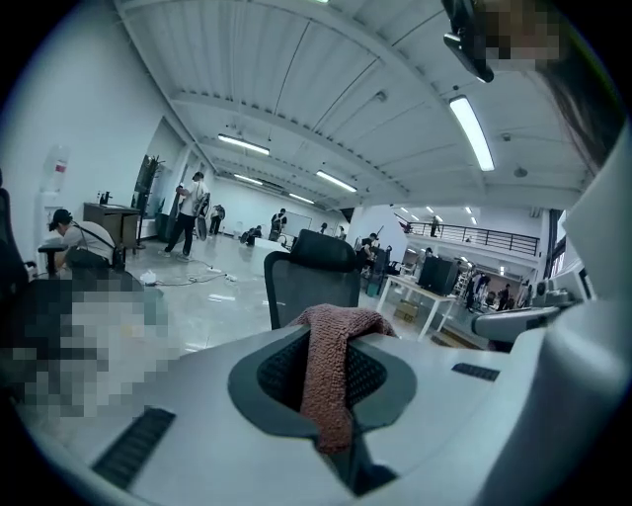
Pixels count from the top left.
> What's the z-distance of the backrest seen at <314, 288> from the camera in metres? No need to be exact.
0.7
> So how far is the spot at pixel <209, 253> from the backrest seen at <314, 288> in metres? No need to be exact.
3.6
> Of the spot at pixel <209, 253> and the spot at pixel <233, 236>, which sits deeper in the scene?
spot at pixel <233, 236>
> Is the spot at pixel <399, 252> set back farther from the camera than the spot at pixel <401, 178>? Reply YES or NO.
YES
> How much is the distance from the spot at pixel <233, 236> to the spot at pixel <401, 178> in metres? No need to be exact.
5.5
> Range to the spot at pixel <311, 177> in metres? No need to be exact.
4.5
